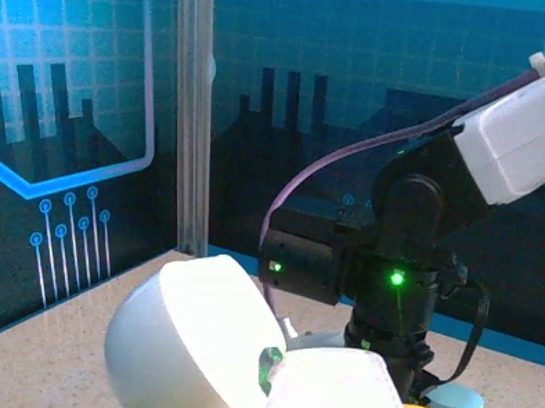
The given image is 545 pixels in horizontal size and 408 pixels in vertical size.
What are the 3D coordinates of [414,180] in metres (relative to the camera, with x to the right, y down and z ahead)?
(0.082, -0.014, 0.308)

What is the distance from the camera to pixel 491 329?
712mm

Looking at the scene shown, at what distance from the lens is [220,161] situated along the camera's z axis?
889 millimetres

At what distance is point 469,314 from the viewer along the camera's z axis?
724mm

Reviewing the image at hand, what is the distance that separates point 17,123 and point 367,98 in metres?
0.432

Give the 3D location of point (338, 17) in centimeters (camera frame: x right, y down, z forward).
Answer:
(8.9, -24.8, 72.8)

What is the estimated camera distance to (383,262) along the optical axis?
0.351m

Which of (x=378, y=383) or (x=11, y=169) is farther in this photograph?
(x=11, y=169)

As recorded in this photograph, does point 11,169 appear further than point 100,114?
No

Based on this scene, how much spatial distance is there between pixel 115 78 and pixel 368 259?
51.9 cm

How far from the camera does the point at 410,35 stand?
0.684 m

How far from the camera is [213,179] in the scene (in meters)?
0.906

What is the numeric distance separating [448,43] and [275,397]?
0.670 meters

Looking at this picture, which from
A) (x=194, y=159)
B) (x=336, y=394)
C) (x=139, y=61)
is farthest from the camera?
(x=194, y=159)

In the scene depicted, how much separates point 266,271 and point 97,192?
0.456 meters

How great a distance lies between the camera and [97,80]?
0.729 m

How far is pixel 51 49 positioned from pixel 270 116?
0.303 meters

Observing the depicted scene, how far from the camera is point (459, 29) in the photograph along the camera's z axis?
2.135 ft

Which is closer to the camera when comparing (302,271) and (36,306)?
(302,271)

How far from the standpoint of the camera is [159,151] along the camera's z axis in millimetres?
855

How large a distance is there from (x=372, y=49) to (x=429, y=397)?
0.444 m

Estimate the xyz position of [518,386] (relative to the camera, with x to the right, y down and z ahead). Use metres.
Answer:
(0.281, 0.209, 0.582)

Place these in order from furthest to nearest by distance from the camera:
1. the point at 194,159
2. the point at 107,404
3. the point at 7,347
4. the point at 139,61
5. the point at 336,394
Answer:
1. the point at 194,159
2. the point at 139,61
3. the point at 7,347
4. the point at 107,404
5. the point at 336,394
